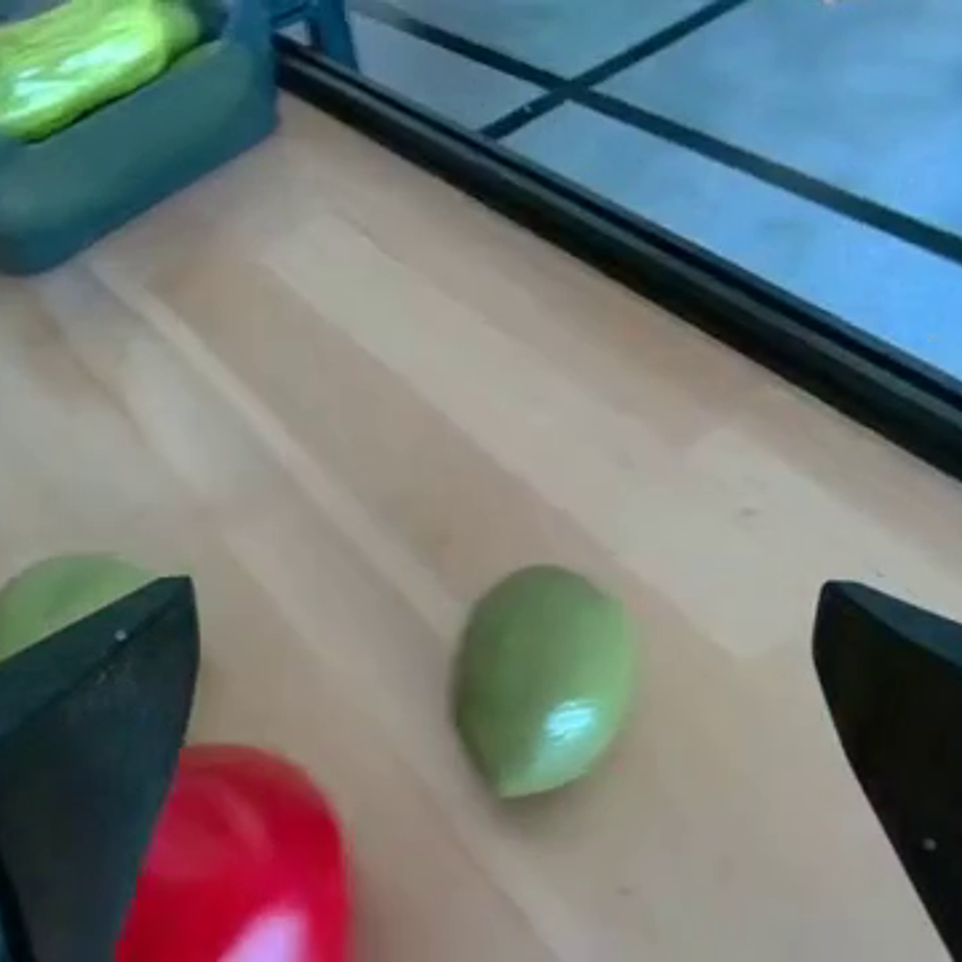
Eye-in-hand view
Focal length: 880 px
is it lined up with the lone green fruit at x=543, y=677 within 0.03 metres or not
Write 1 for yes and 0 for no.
0
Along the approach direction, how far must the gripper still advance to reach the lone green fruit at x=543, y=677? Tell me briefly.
0.091 metres.
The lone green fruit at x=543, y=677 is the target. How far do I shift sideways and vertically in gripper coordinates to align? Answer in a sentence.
It's 0.016 metres right and 0.066 metres down in the gripper's frame.
